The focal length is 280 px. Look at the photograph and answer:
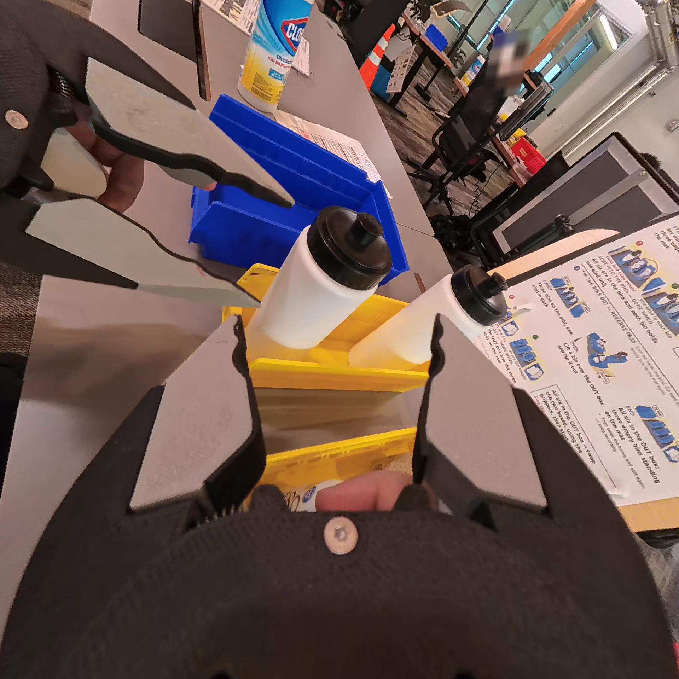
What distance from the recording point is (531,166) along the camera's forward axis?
2353mm

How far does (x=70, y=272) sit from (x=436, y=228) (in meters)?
2.98

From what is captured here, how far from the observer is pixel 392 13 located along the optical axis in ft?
5.11

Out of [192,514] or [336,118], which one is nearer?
[192,514]

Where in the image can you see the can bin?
[330, 455]

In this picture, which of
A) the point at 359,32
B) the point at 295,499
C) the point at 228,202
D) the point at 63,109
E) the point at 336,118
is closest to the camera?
the point at 63,109

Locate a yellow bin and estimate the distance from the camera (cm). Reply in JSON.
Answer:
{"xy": [330, 375], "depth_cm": 30.2}

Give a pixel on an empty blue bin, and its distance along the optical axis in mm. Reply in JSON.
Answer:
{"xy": [294, 172], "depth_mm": 478}

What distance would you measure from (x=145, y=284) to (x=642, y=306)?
1.622ft

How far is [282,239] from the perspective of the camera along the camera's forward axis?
34.6 cm

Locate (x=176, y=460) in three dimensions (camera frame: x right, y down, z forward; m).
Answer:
(-0.037, 0.028, 0.066)

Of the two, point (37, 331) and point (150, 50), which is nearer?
point (37, 331)

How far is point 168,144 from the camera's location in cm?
13.5

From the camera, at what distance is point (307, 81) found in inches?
31.85

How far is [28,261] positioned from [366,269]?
164 millimetres

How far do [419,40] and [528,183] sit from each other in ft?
9.98

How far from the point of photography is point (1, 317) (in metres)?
0.82

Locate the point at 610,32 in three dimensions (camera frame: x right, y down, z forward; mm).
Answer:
(4423, -5005, 4642)

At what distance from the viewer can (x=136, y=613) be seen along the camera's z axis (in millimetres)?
41

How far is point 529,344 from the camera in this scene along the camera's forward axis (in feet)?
1.24

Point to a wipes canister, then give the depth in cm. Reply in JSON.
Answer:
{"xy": [275, 47], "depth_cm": 52.2}

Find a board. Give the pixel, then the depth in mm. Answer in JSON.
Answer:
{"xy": [587, 367], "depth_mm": 347}
